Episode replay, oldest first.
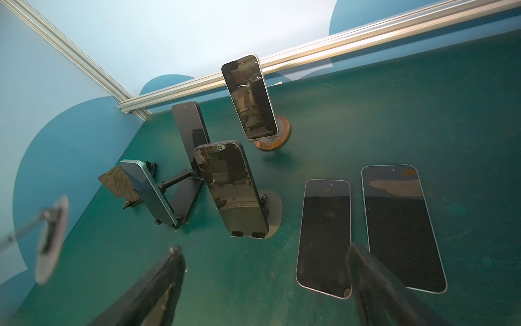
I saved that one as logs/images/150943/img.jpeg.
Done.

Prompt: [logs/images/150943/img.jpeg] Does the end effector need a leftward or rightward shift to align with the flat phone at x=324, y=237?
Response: right

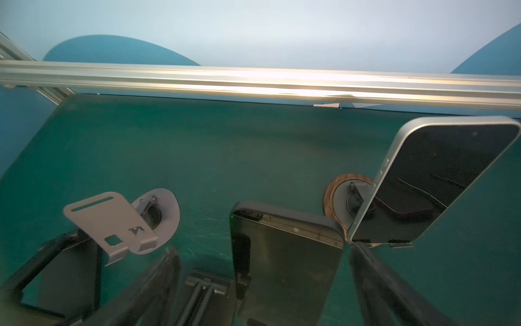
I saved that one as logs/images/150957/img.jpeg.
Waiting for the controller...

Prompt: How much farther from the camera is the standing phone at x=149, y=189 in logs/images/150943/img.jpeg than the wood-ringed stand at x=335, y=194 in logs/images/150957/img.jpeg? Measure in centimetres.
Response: 7.5 cm

